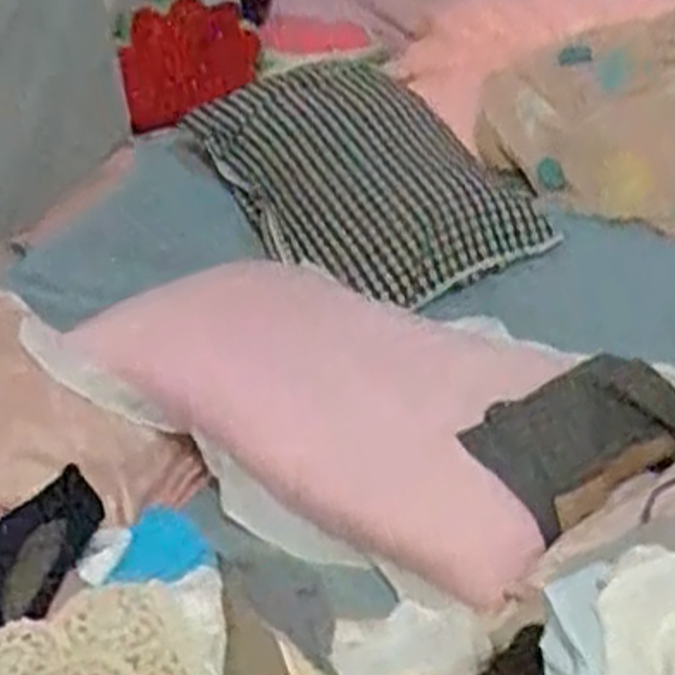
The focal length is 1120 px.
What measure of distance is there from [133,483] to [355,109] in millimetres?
957

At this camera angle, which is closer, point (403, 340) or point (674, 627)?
point (674, 627)

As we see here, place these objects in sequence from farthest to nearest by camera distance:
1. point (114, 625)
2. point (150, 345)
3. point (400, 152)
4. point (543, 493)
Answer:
point (400, 152)
point (150, 345)
point (543, 493)
point (114, 625)

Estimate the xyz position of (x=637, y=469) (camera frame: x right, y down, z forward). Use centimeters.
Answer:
(32.9, 14.4, 122.1)

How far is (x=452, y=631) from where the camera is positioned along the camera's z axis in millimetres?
995

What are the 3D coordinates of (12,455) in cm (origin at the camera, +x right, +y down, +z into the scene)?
(-33.9, 12.3, 118.4)

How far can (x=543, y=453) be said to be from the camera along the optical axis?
1228 mm

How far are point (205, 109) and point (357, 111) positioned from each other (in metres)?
0.275

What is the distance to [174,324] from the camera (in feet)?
4.785

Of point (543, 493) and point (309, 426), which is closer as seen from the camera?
point (543, 493)

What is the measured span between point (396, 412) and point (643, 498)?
417mm

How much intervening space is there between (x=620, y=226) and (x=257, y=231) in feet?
2.003

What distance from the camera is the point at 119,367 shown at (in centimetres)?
140.3

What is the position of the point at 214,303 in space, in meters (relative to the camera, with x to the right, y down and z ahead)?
(-0.163, -0.044, 1.493)

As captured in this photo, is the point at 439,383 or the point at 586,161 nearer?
the point at 439,383

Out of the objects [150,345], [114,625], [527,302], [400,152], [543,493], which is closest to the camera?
[114,625]

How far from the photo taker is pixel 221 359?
145.5cm

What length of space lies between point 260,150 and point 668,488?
1115 millimetres

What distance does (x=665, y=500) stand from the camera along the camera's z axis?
42.69 inches

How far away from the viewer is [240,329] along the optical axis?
1.488 meters

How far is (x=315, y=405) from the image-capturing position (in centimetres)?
145.2

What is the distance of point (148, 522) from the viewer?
37.15 inches

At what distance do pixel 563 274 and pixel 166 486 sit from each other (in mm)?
727
